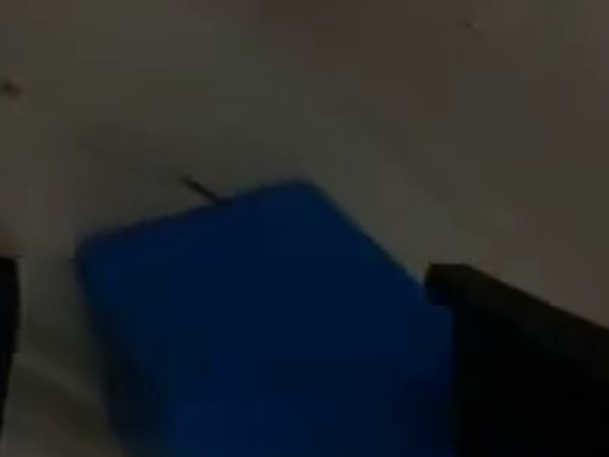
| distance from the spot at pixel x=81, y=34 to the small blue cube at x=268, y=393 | 1.5 in |
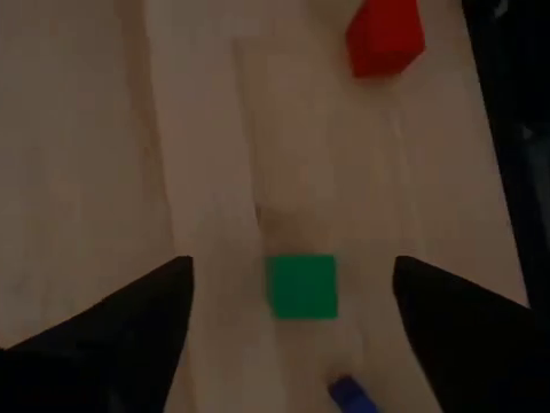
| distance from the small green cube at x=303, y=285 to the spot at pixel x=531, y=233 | 5.9 in |
